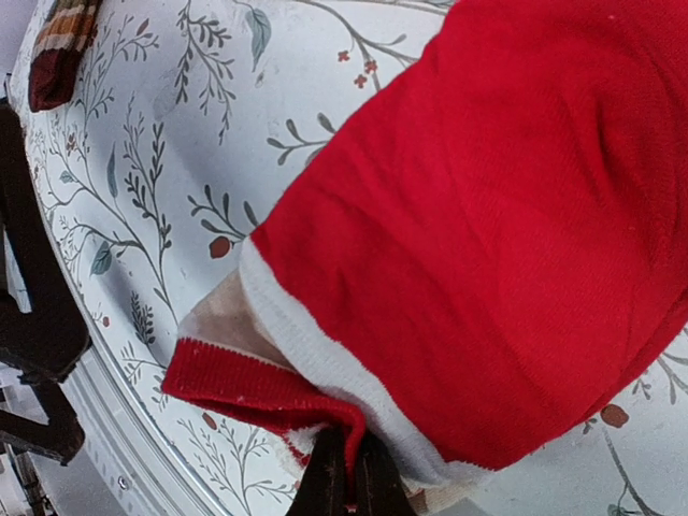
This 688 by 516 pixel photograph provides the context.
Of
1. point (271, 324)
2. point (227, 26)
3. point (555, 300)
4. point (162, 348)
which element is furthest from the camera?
point (162, 348)

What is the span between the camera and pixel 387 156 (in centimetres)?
7.9

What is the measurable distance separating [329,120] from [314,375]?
0.219 feet

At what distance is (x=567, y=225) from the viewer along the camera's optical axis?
2.33 inches

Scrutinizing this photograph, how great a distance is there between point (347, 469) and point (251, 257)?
5.7 cm

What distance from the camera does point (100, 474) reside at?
19.9 cm

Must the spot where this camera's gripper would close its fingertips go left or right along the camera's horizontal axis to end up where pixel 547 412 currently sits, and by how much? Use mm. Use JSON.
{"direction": "right", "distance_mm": 41}

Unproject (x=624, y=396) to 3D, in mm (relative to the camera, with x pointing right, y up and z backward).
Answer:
(66, -33, -65)

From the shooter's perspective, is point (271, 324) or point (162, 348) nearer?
point (271, 324)

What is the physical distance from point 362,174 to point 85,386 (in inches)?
9.07

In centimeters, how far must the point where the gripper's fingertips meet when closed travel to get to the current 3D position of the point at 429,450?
2.8

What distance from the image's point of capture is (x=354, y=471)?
0.247ft

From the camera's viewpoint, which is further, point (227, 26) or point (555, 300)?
point (227, 26)

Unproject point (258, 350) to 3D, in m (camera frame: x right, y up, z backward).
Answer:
(-0.023, -0.025, -0.091)

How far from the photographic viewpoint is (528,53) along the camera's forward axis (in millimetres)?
60

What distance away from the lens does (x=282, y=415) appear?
0.09 m

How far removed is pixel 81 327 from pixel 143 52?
0.14 meters

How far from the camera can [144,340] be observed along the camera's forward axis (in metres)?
0.15

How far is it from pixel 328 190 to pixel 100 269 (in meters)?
0.15

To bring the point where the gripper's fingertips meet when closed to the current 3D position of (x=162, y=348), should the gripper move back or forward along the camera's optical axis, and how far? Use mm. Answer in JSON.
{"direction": "forward", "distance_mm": 46}

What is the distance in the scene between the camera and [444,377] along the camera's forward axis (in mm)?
72

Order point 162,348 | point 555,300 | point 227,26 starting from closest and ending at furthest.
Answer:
point 555,300
point 227,26
point 162,348

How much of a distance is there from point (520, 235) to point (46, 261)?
0.11m

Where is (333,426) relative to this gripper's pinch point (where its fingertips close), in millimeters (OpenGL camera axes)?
(-4, 9, 7)

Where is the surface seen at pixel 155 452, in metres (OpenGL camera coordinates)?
(-0.099, -0.102, -0.154)

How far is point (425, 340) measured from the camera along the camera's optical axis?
0.243 feet

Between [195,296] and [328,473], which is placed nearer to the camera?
[328,473]
